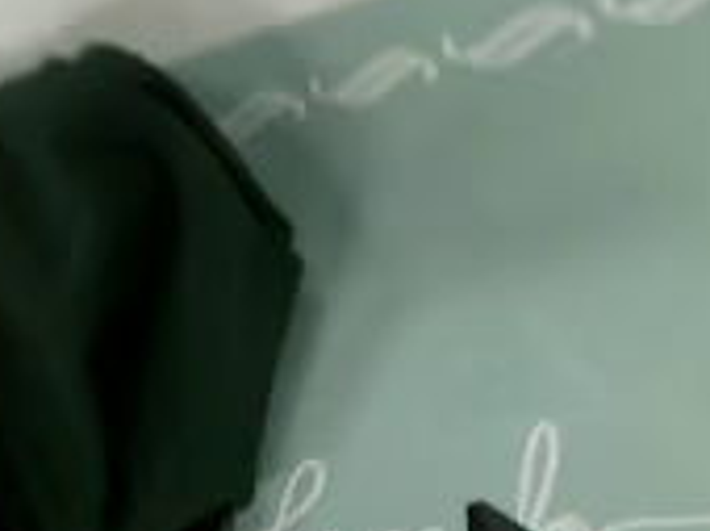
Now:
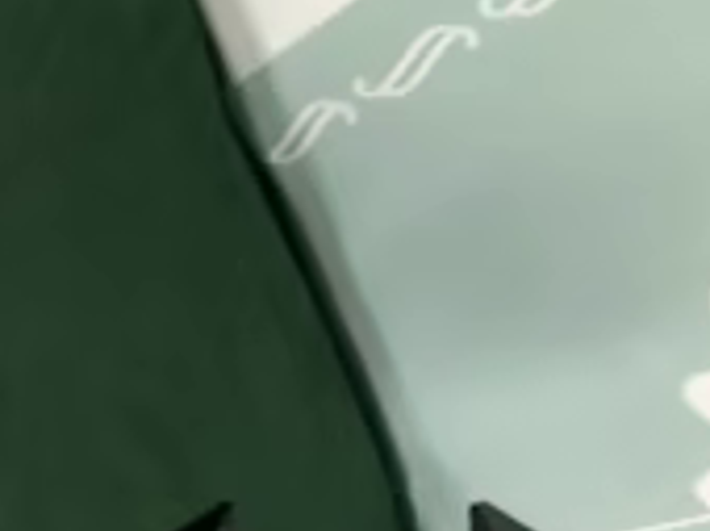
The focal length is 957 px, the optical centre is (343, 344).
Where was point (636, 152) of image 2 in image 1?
out of view
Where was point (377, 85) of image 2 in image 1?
out of view
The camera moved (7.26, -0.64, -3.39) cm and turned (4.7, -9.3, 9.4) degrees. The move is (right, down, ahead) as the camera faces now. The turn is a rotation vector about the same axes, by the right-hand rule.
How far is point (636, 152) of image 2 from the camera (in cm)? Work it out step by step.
Match in image 1: out of view, so can't triangulate
Depth ≈ 19.9 cm
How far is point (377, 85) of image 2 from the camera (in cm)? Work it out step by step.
Match in image 1: out of view, so can't triangulate
Depth ≈ 22.9 cm
